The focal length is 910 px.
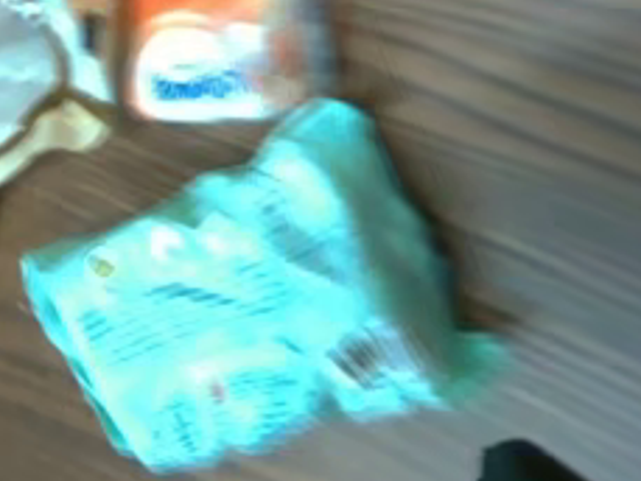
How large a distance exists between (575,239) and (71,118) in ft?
0.433

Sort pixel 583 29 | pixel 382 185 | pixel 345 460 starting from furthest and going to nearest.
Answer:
1. pixel 345 460
2. pixel 382 185
3. pixel 583 29

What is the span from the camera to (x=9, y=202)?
304 mm

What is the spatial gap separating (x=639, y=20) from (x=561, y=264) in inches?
2.29

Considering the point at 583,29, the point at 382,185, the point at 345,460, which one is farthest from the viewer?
the point at 345,460

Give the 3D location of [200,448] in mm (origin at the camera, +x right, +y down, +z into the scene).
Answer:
(-34, 58, 257)

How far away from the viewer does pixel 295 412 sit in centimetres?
24.1

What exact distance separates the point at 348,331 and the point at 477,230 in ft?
0.130

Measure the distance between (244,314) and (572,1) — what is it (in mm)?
109

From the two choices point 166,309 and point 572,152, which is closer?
point 572,152

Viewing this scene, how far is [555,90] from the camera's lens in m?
0.208

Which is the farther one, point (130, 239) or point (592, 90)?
point (130, 239)

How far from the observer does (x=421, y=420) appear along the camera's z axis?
10.01 inches

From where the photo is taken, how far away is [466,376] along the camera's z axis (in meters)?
0.235

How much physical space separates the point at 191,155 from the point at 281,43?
67mm

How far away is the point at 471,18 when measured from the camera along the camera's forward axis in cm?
21.1

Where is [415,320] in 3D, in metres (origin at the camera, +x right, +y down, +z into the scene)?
(0.022, 0.018, 0.224)

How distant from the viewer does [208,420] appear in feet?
0.829

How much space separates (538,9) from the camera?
20.4cm

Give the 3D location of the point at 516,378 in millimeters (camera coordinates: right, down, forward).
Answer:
(47, 33, 237)

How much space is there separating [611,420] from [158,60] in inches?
5.40

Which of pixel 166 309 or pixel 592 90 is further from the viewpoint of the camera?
pixel 166 309

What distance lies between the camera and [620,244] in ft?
0.702
